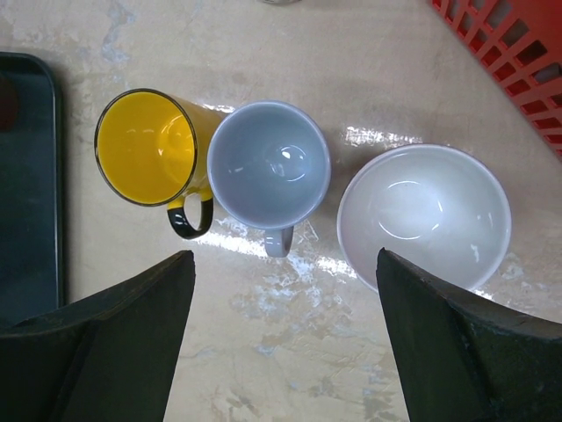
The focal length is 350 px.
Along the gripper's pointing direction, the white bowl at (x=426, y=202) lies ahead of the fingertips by 12 cm.
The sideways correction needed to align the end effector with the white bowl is 12 cm to the right.
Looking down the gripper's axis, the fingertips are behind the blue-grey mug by 15 cm.
